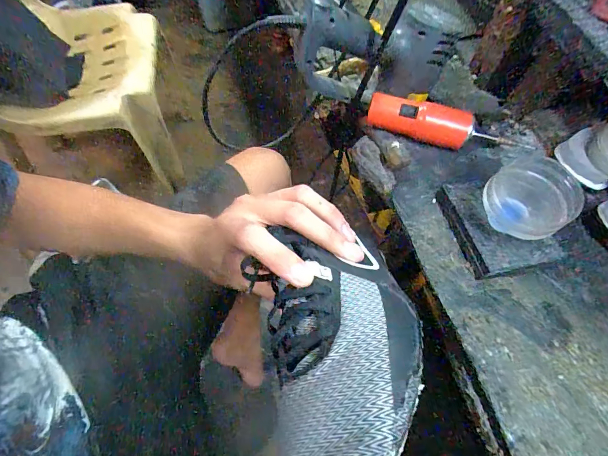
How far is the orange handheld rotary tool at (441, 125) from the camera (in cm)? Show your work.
Edges: (368, 107), (519, 144)
Physical span parallel to the image plane ≈ 18.8 cm
Apparent span = √((519 − 368)² + (144 − 107)²) = 155 px
Focal length ≈ 370 px
Distance from the camera = focal length × physical span ÷ apparent span = 370 × 18.8 ÷ 155 = 44.9 cm
